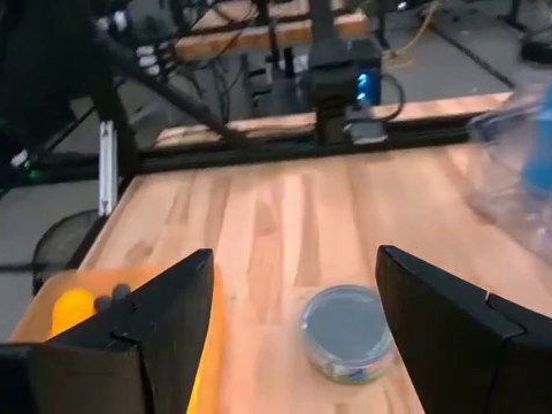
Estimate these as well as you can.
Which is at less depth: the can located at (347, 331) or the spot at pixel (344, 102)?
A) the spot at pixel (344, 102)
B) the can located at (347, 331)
B
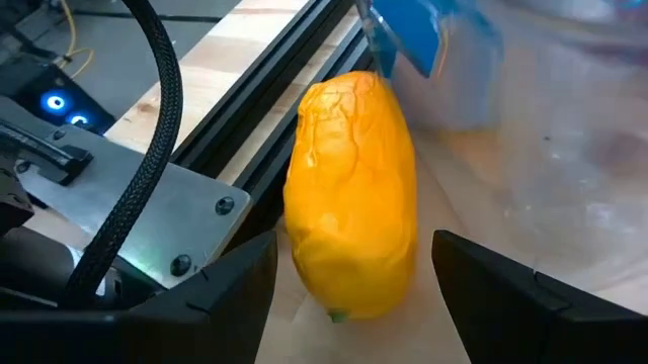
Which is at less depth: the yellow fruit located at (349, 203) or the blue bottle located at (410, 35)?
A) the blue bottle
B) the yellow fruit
B
